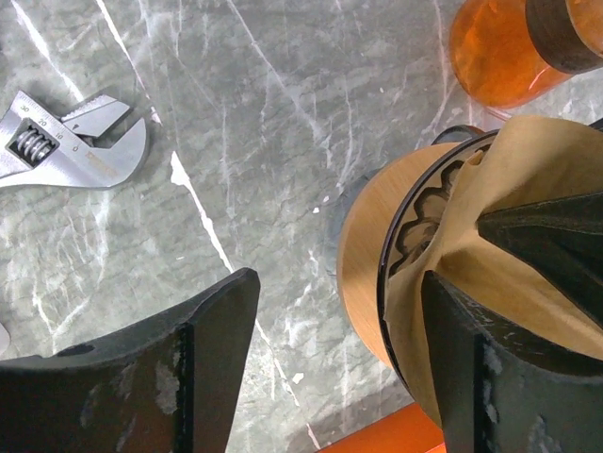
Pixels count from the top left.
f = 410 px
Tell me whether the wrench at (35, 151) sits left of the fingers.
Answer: Yes
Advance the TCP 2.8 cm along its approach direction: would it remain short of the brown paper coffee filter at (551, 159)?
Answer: No
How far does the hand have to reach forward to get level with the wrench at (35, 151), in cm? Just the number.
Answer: 9.1
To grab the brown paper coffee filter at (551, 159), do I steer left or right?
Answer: right
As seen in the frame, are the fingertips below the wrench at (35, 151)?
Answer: Yes
